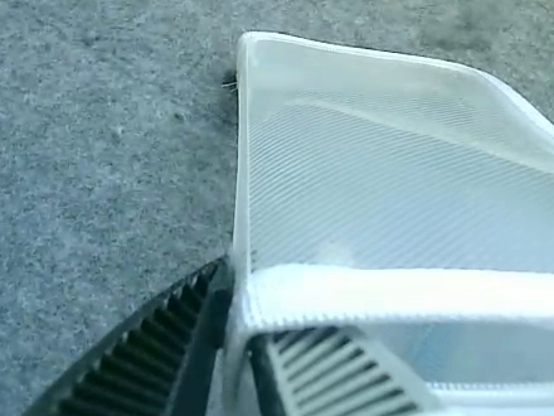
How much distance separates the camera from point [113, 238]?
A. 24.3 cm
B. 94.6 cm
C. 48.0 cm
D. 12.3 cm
A.
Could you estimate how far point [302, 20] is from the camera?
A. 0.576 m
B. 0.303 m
B.
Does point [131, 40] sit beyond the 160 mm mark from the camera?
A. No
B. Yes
B.
